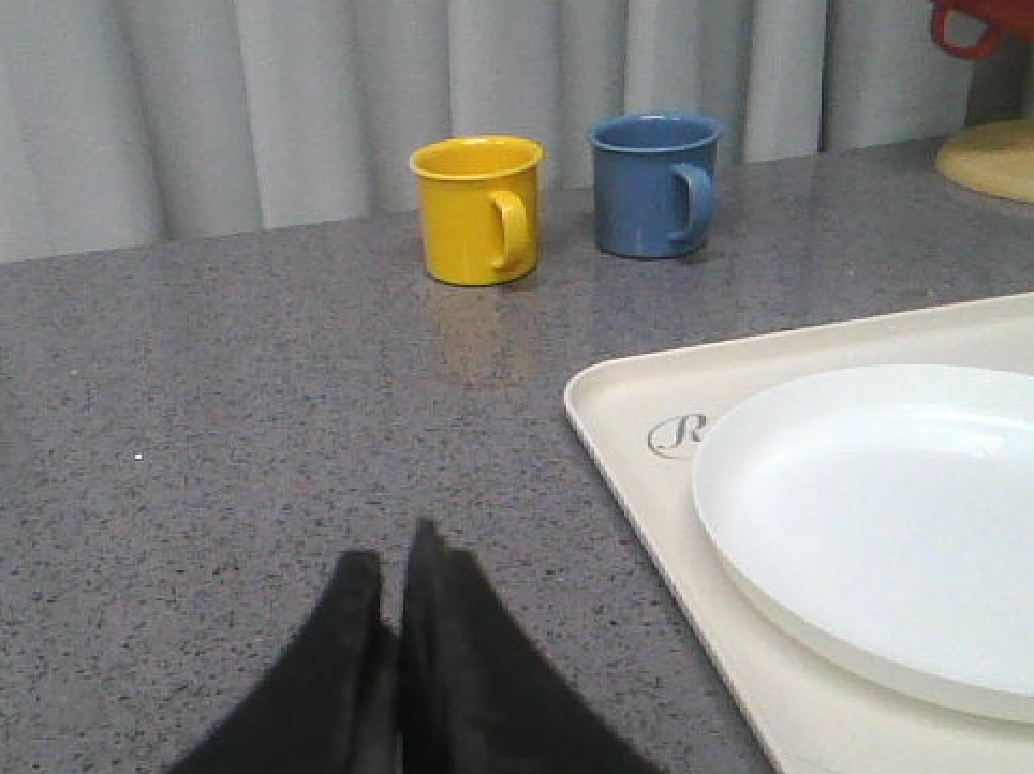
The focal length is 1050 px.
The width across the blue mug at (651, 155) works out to seventy millimetres.
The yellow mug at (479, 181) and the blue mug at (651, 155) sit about ninety-eight millimetres from each other.
